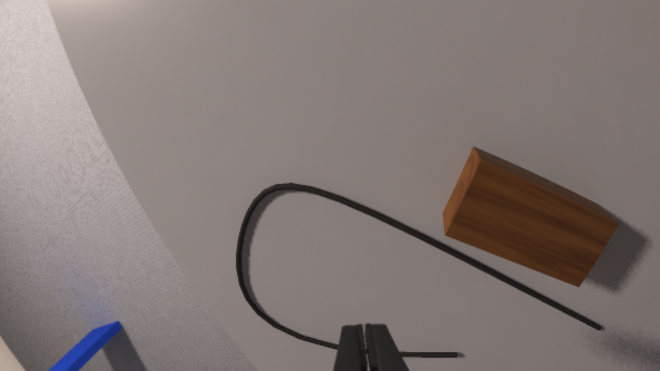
- the point at (x=341, y=20) z-depth: 197 mm
- lens-to-block at (x=526, y=218) distance: 178 mm
- the point at (x=364, y=7) range from camera: 192 mm
